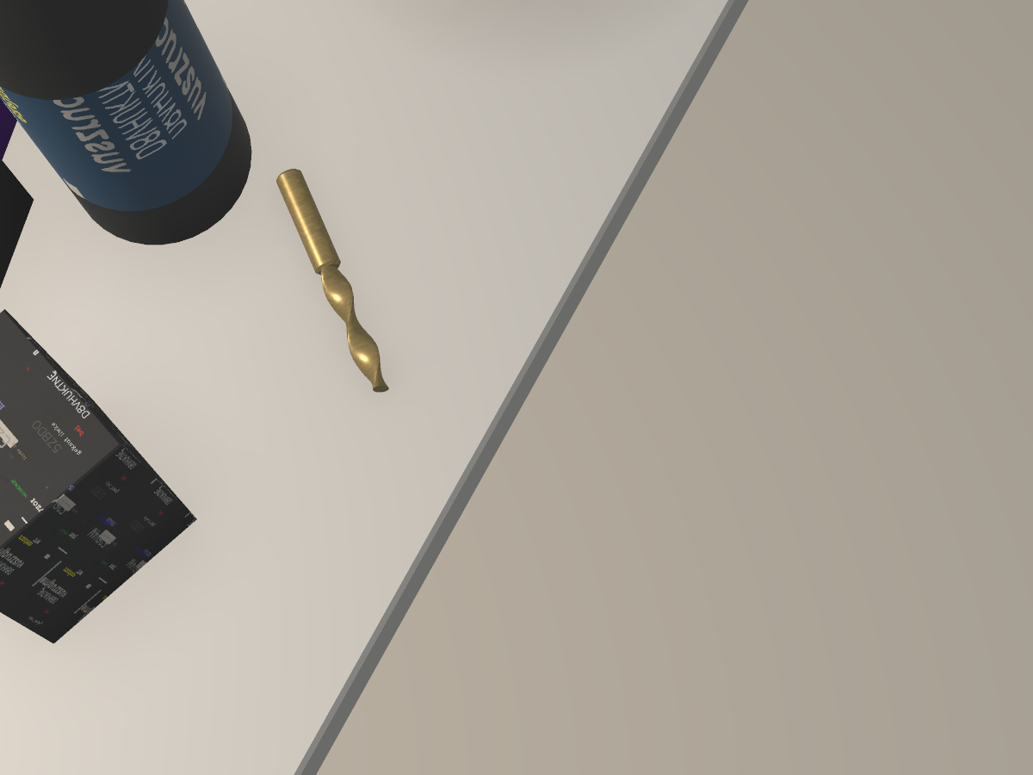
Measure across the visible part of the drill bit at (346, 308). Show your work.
Physical size ≈ 10.2 cm
Edges: (286, 170), (382, 391)
Apparent size = √((382 − 286)² + (391 − 170)²) = 241 px
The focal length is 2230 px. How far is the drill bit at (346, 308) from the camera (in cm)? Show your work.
Depth = focal length × physical size ÷ apparent size = 2230 × 10.2 ÷ 241 = 94.4 cm
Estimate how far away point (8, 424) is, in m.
0.775
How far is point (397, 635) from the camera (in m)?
1.542
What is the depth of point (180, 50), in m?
0.802
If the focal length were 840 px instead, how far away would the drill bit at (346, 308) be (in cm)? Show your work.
Depth = focal length × physical size ÷ apparent size = 840 × 10.2 ÷ 241 = 35.6 cm
